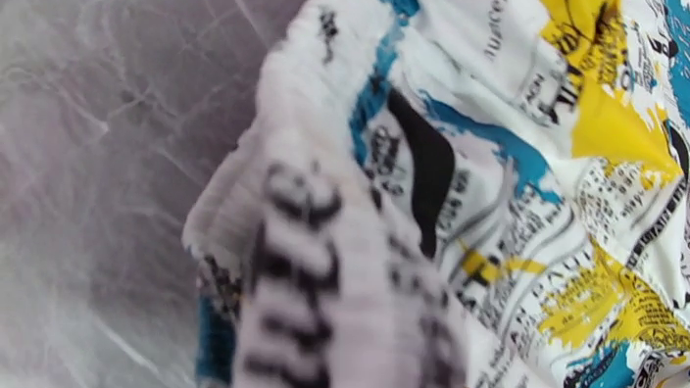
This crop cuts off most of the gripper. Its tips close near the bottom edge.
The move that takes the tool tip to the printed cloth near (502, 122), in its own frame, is 1.6 inches right, 1.6 inches up and 2.9 inches forward.
